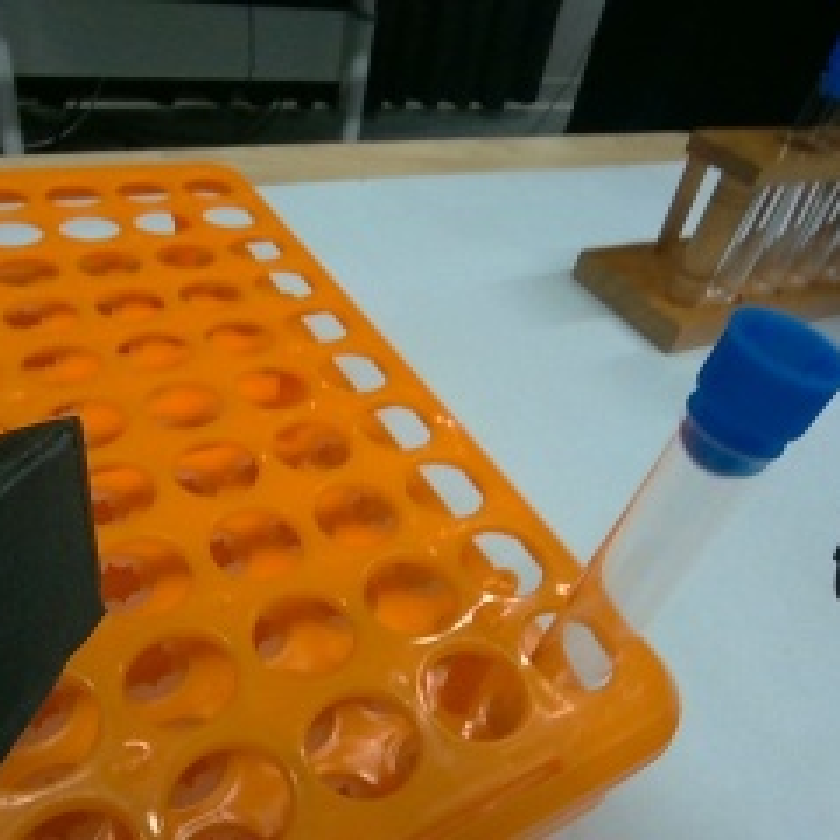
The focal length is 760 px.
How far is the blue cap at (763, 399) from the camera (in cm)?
9.6
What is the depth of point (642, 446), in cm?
27.6
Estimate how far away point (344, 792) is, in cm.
11.8
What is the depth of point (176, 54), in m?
1.592
